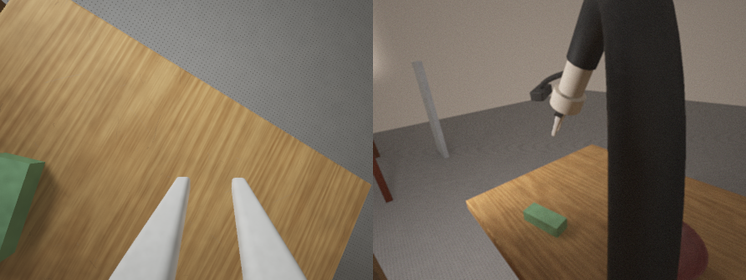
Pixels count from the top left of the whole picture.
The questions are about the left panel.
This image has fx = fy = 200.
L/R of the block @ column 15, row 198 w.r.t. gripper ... left
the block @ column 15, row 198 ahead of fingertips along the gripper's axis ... 7 cm
